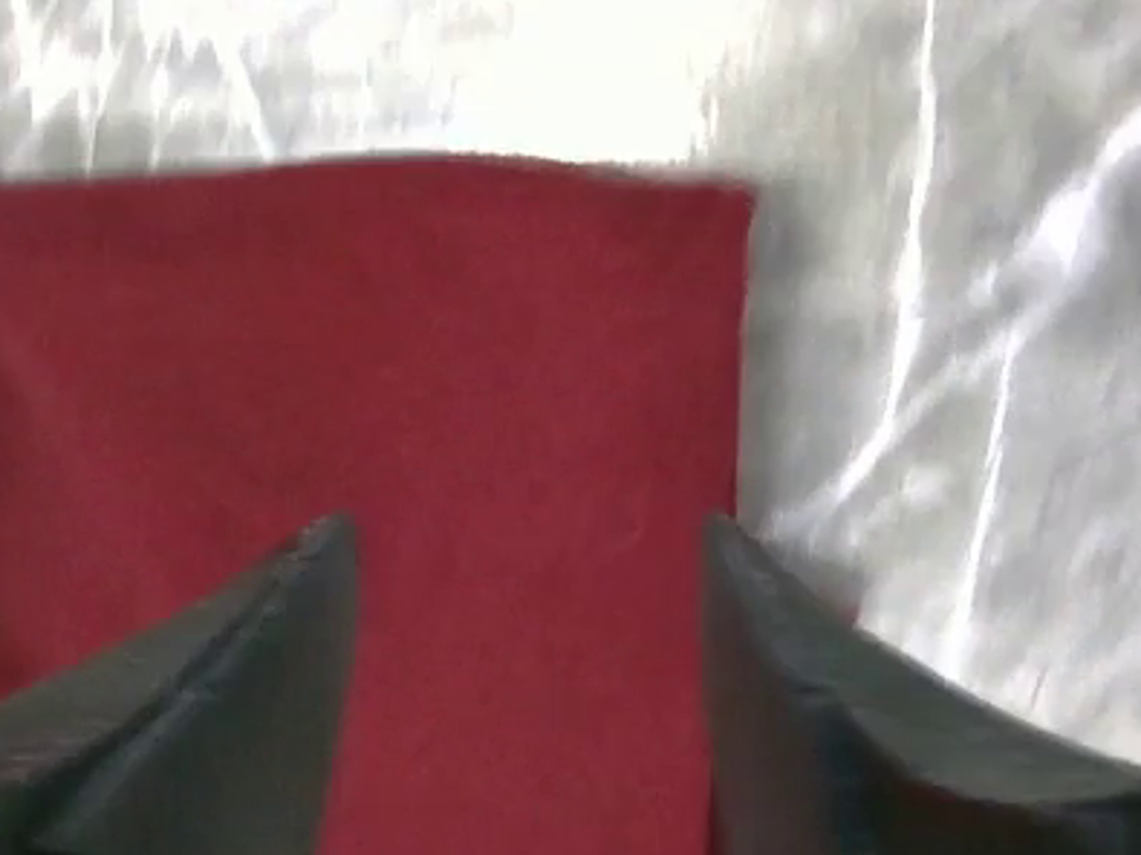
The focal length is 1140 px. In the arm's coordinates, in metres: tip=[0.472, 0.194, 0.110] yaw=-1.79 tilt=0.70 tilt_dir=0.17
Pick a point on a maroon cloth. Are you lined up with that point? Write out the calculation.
Maroon cloth: at (30, 411)
Where the gripper would land, going straight down: (662, 408)
Offset right in the picture: about -0.146 m
Offset up in the picture: about -0.010 m
Picture right, in the arm's axes = (cos(yaw), sin(yaw)) = (cos(-1.79), sin(-1.79)) = (-0.217, -0.976)
Picture up, in the arm's axes = (-sin(yaw), cos(yaw)) = (0.976, -0.217)
Move = offset right * picture right + offset up * picture up = -0.146 * (-0.217, -0.976) + (-0.010) * (0.976, -0.217) = (0.022, 0.145) m
Target = tip + move = (0.472, 0.194) + (0.022, 0.145) = (0.494, 0.339) m
Length of the move = sqrt(0.022^2 + 0.145^2) = 0.147 m
Lined up (within 0.02 m)? 0.147 >= 0.02, so no
